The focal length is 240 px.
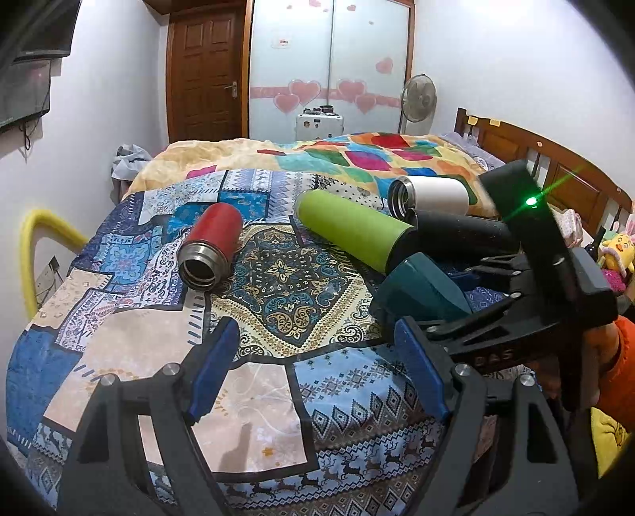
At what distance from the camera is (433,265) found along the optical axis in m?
0.17

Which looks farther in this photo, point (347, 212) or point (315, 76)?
point (315, 76)

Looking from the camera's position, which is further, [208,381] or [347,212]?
[347,212]

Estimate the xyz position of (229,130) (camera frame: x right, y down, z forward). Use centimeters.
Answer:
(-96.5, -136.8, 229.3)

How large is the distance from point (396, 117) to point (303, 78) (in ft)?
3.23

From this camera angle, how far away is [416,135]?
1984mm

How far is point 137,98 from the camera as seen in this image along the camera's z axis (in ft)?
4.46

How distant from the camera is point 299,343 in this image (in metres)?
0.20

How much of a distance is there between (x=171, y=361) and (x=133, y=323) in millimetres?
72

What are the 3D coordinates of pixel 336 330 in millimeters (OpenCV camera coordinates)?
(16, 66, 208)

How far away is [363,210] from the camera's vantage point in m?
0.29

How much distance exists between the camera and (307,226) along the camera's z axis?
13.46 inches

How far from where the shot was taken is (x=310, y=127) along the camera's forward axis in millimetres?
1650

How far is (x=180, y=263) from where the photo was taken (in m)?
0.22

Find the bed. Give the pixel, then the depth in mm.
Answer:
[278,278], 270 mm

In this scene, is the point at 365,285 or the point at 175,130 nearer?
the point at 365,285

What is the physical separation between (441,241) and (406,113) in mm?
1782

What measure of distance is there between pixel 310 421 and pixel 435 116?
225.1 cm
